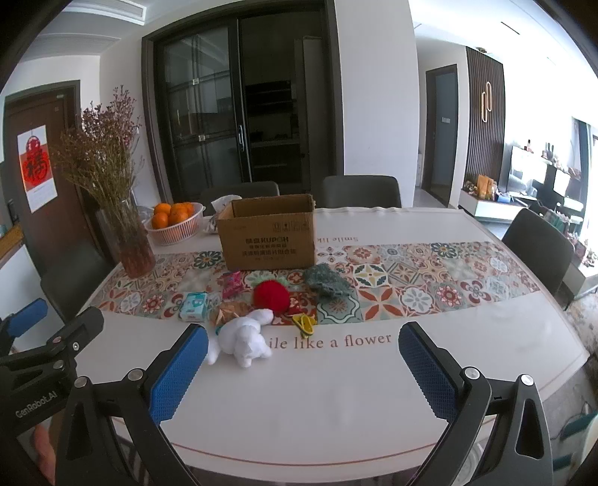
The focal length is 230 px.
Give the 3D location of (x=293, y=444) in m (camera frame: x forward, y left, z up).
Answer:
(0.235, 0.010, -0.285)

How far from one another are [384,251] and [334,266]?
167 millimetres

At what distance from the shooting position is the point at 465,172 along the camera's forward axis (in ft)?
7.451

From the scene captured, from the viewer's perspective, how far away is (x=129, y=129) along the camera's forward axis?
0.472 metres

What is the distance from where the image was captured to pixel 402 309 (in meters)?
0.445

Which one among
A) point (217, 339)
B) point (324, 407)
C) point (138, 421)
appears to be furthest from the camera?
point (217, 339)

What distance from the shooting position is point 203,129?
63.87 inches

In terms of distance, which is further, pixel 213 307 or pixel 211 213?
pixel 211 213

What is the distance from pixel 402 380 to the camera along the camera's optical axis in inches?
12.05

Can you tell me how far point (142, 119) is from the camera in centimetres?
141.9

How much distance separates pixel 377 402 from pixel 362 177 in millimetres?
905

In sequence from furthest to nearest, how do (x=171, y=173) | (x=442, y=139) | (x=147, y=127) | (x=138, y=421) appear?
1. (x=442, y=139)
2. (x=171, y=173)
3. (x=147, y=127)
4. (x=138, y=421)

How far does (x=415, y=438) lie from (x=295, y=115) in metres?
2.028

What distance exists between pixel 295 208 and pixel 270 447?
0.583m

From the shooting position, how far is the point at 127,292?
54.7 centimetres

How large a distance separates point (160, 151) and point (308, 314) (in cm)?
195.0

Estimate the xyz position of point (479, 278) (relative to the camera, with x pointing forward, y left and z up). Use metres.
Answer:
(0.491, -0.500, -0.091)

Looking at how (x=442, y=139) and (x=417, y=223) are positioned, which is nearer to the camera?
(x=417, y=223)

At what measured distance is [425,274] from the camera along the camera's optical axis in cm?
53.4

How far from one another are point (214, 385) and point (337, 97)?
5.628 feet

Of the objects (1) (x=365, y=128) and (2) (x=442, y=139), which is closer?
(1) (x=365, y=128)

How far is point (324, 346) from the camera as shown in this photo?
38.8cm

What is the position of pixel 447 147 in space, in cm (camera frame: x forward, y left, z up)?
(294.8, -238.2, 158.6)
